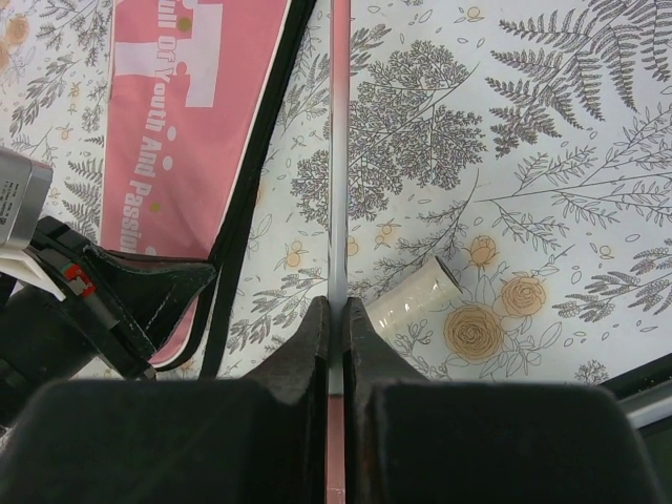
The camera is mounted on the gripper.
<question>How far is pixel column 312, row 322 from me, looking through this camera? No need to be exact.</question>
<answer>12cm</answer>
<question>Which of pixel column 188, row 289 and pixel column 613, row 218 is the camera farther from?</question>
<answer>pixel column 188, row 289</answer>
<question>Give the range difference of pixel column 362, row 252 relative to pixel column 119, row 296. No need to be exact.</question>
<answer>5cm</answer>
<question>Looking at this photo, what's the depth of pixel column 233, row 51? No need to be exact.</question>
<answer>31cm</answer>
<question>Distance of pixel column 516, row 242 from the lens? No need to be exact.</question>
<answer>27cm</answer>
